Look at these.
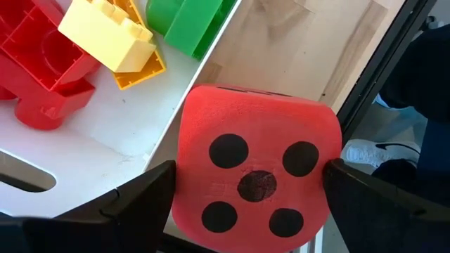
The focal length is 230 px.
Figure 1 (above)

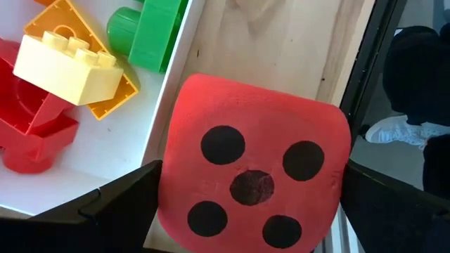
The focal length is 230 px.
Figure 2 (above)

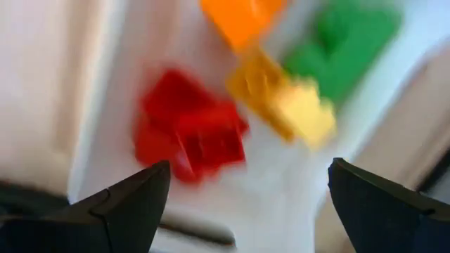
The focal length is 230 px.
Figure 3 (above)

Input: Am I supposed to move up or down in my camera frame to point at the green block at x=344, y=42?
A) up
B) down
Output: A
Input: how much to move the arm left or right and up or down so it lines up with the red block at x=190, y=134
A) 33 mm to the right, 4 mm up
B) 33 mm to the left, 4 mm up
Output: B
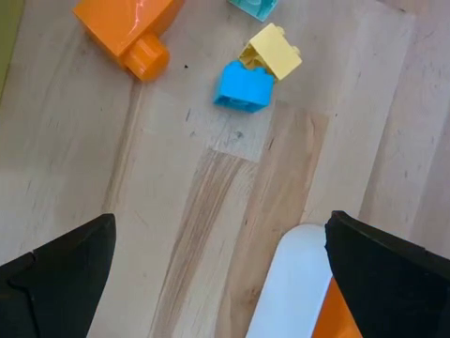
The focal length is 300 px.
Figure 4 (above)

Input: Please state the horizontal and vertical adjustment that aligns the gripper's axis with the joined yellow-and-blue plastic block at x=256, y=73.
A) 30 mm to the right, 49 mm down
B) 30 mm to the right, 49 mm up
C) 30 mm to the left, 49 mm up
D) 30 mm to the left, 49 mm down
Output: B
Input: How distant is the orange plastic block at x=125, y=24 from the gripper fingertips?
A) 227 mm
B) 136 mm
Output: B
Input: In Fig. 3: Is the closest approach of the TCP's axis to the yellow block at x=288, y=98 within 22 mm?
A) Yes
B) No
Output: B
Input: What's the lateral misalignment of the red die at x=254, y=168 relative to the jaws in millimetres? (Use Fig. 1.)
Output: 2 mm to the right
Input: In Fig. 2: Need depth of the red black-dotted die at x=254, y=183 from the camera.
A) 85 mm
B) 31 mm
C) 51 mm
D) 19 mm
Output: A
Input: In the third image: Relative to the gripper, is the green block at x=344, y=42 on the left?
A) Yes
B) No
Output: B
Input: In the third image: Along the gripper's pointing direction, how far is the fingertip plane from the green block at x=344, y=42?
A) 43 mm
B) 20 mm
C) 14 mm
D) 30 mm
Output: A
